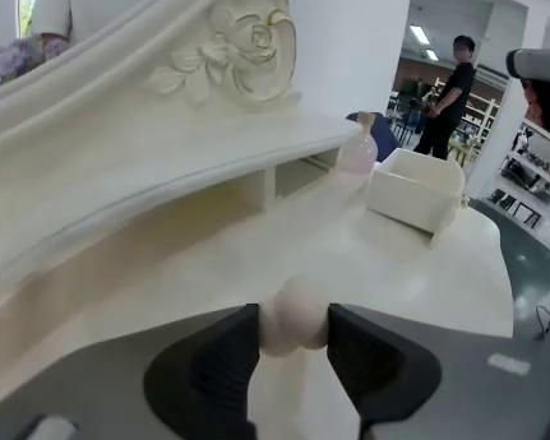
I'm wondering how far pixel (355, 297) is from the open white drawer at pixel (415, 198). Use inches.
5.7 inches
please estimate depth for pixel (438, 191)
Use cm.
17.5 centimeters
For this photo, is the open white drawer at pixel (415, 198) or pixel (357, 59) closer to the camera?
The open white drawer at pixel (415, 198)
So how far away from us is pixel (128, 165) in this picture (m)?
0.146 meters
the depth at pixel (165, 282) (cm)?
16.0 centimeters
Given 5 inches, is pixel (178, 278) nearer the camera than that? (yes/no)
No
